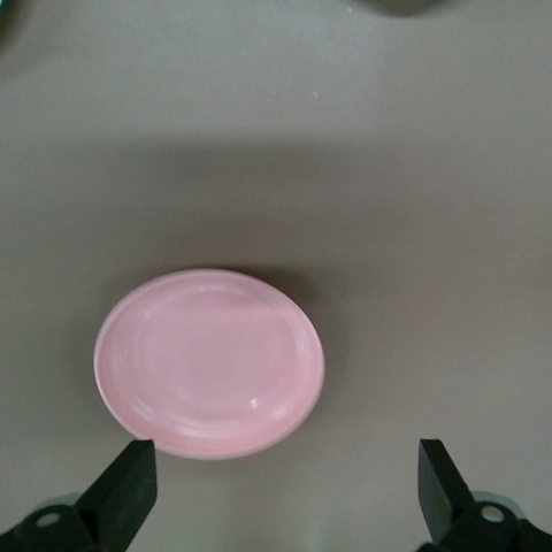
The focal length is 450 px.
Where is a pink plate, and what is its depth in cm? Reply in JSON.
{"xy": [209, 359], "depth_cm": 41.3}
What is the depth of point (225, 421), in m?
0.440
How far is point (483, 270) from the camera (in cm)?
41.6
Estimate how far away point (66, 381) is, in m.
0.407
